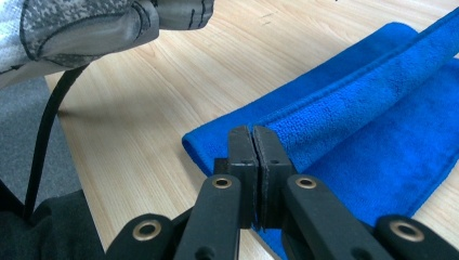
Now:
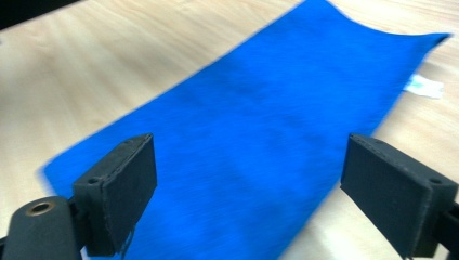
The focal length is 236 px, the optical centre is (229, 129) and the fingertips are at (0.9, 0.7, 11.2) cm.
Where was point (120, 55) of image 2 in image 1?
[217, 59]
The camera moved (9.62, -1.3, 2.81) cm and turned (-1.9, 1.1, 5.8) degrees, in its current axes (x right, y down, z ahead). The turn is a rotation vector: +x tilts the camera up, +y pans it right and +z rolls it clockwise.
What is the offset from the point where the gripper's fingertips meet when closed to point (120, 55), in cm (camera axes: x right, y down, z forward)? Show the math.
In image 1: (217, 59)
Lens distortion: small
With the camera's turn undone = (217, 59) rotated by (1.9, -1.1, -5.8) degrees = (205, 52)
Shift in x = 205 - 120 = 85 px
Pixels from centre = 205 - 229 = -24 px
Depth = (focal length * move right - pixels from centre * move ahead) / shift = (236 * 9.62 - (-24) * 2.81) / 85 = (2270.32 - (-67.44)) / 85 = 2337.76 / 85 = 27.5 cm
Right of the camera = (x - centre x) * depth / focal length = (120 - 229) * 27.5 / 236 = -12.7 cm
Down from the camera = (y - centre y) * depth / focal length = (55 - 129) * 27.5 / 236 = -8.6 cm
Offset = (right, down, depth) - fingertips = (-12.7, -8.6, 27.5) - (0.9, 0.7, 11.2) = (-13.6, -9.3, 16.3) cm
Between the fingers? no
